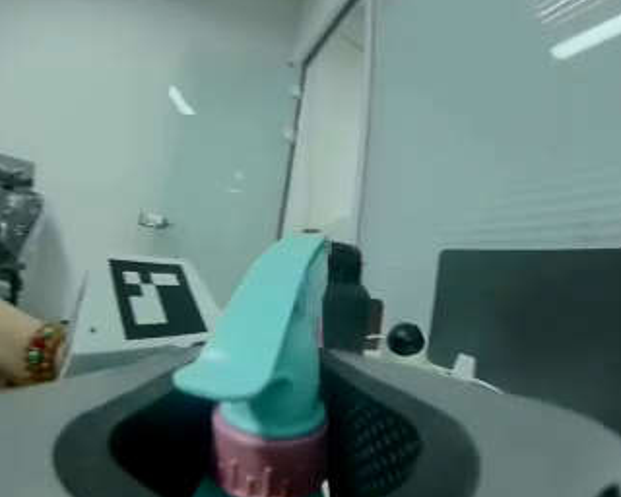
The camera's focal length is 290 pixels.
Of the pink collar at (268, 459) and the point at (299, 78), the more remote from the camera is the point at (299, 78).
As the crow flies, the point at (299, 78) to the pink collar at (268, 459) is 232 cm.
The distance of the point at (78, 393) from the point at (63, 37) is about 259 cm.
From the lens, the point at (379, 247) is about 87 cm away.
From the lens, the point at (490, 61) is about 55 cm away.
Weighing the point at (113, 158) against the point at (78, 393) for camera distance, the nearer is the point at (78, 393).
